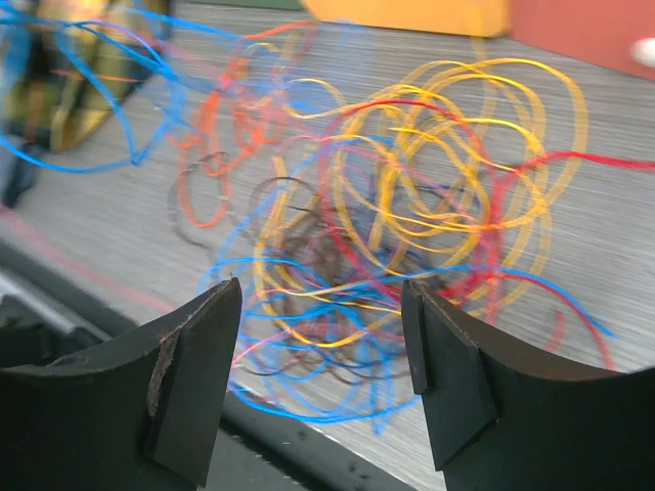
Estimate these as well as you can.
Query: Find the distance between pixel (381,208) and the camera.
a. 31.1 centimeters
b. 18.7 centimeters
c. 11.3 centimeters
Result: a
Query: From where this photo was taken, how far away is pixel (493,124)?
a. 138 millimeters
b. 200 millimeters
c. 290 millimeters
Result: c
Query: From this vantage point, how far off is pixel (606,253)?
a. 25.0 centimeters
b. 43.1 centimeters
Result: a
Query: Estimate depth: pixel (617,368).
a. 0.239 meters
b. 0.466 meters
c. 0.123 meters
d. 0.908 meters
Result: a
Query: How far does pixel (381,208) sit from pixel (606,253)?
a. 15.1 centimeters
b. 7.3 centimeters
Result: a
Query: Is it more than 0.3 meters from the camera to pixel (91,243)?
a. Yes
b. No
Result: a
